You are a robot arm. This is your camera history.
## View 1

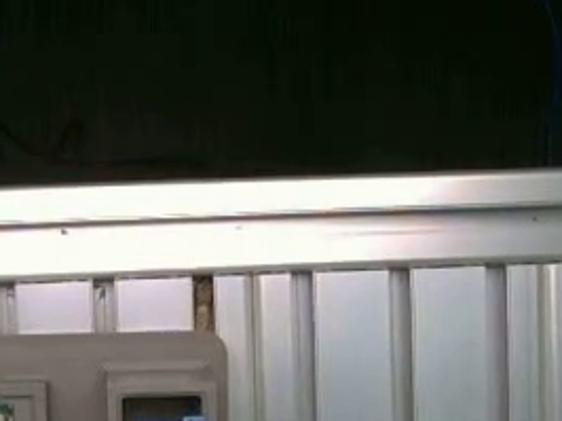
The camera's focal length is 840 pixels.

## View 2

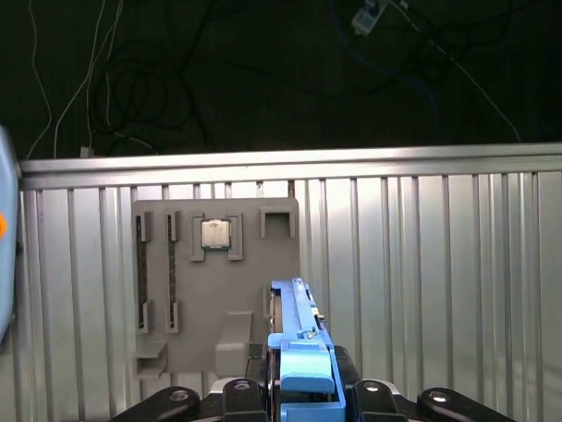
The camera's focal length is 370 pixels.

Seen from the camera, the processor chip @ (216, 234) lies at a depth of 0.441 m.
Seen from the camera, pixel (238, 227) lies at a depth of 0.444 m.
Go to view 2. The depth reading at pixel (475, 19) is 1.325 m.
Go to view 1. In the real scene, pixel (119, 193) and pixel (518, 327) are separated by 0.172 m, point to point.
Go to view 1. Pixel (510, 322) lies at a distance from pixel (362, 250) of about 0.068 m.
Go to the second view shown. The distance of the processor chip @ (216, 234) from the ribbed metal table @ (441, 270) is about 0.293 m.
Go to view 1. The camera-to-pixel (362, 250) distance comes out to 0.348 m.
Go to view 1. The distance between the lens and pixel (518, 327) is 0.359 m.
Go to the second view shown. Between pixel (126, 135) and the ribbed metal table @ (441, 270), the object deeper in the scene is pixel (126, 135).
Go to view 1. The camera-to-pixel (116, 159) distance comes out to 1.148 m.
